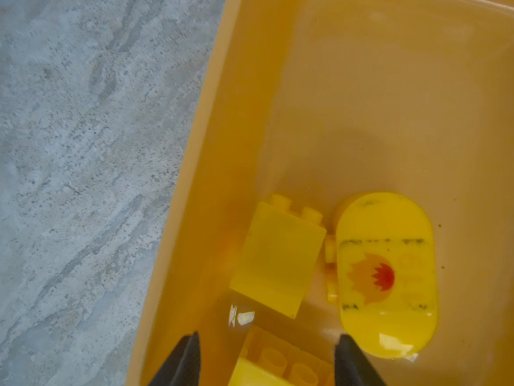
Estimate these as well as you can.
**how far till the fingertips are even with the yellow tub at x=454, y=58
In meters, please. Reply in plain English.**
0.099 metres from the fingertips.

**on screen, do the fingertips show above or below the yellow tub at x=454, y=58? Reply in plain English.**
The fingertips appear below the yellow tub at x=454, y=58 in the photo.

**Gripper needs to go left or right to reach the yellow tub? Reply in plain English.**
Looks like right.

